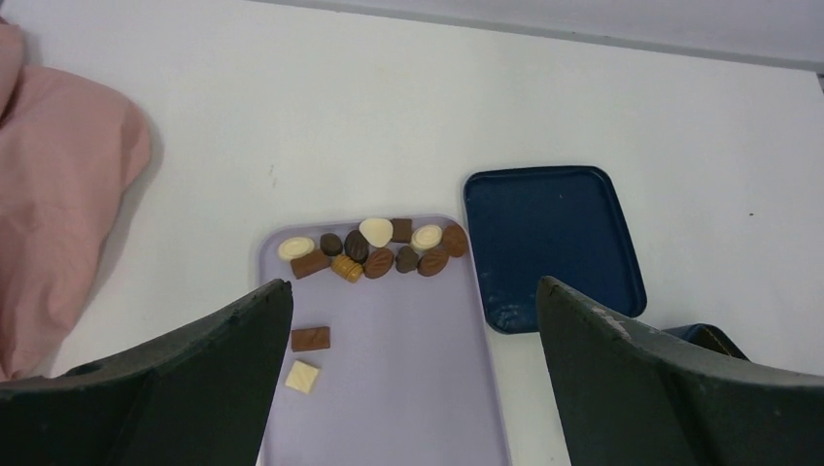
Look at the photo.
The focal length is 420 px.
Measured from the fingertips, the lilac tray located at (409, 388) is 28.6cm away.
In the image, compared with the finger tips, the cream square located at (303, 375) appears lower.
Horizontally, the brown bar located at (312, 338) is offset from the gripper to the left.
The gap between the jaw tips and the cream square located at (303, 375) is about 27.8cm.
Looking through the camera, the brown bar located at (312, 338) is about 39.5cm away.
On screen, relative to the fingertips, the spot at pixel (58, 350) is lower.
